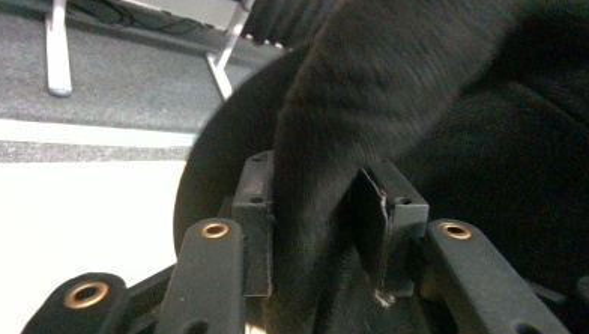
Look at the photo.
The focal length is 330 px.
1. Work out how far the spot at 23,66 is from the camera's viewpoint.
Somewhere near 115.9 cm.
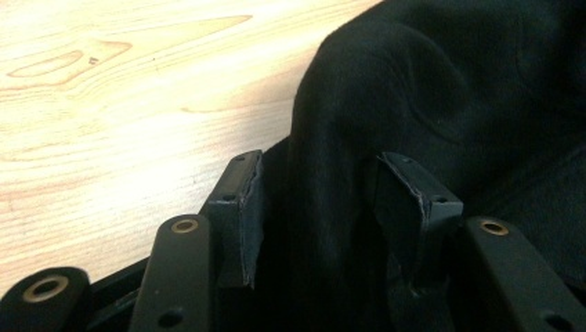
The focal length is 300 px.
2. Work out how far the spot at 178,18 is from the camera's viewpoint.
Somewhere near 17.8 cm.
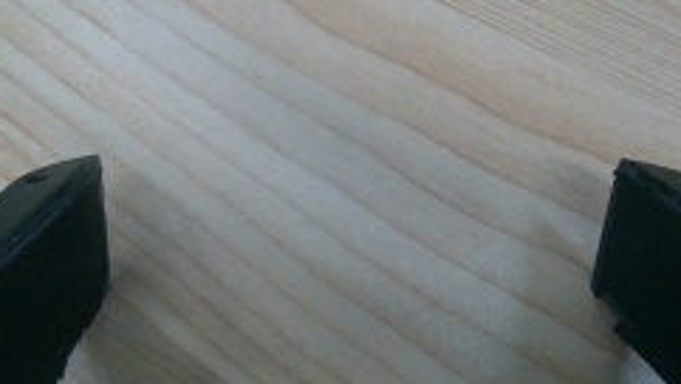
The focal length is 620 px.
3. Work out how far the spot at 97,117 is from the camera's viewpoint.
Somewhere near 11.7 cm.
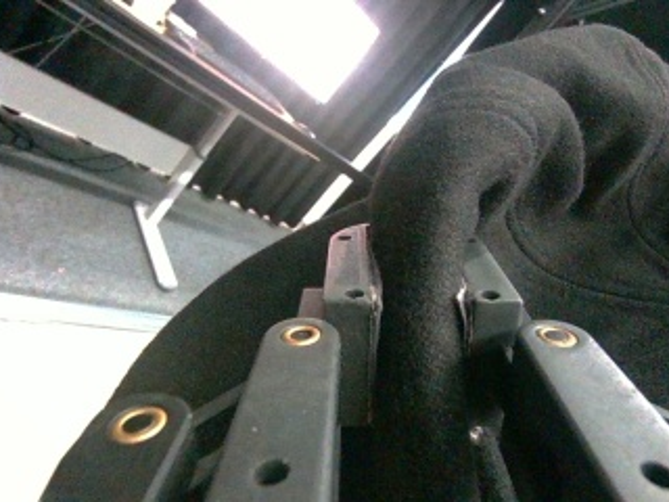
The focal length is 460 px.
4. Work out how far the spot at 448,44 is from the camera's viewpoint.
Somewhere near 220.7 cm.
